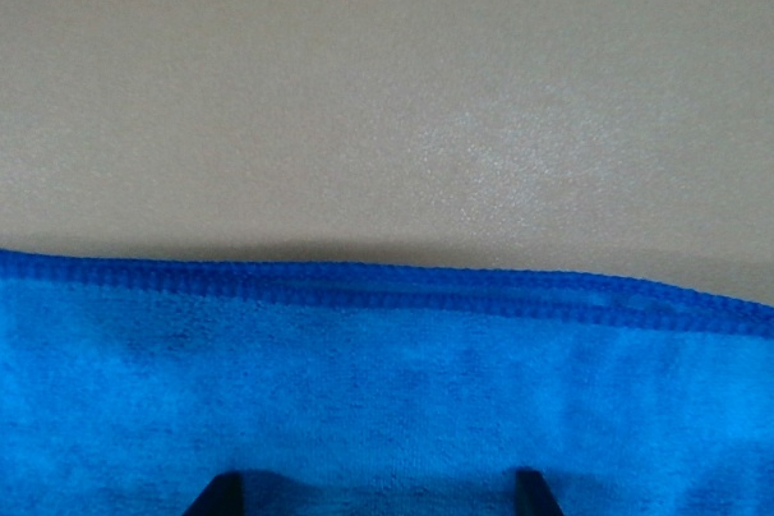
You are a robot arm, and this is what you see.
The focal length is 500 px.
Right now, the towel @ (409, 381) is 44 mm from the gripper tips.
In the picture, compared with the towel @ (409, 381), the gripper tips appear lower.
